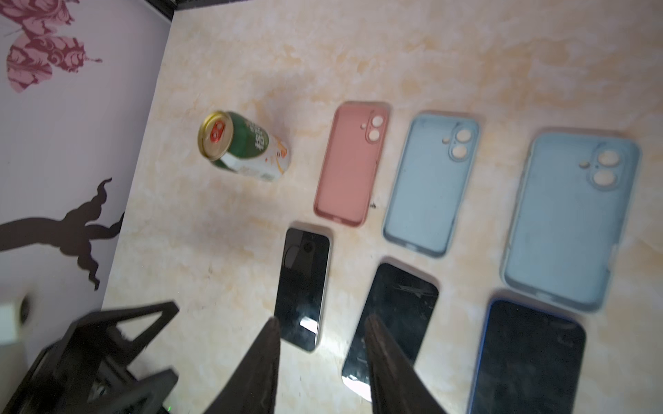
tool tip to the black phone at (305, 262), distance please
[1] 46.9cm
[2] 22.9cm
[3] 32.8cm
[2] 22.9cm
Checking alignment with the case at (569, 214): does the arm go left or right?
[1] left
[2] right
[2] right
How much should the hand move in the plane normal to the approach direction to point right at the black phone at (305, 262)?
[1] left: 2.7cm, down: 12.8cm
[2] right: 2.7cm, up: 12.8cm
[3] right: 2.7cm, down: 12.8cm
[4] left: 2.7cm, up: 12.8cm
[1] left: 2.7cm, down: 12.8cm
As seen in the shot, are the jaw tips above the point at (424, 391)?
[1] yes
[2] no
[1] yes
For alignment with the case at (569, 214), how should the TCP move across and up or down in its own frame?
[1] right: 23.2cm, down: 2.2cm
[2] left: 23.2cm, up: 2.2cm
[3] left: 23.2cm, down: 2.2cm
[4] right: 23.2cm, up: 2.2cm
[1] right: 23.2cm, down: 2.2cm
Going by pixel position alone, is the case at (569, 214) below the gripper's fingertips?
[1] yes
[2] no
[2] no
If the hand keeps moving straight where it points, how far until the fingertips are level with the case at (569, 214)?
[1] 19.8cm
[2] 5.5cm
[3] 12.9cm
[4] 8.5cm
[3] 12.9cm
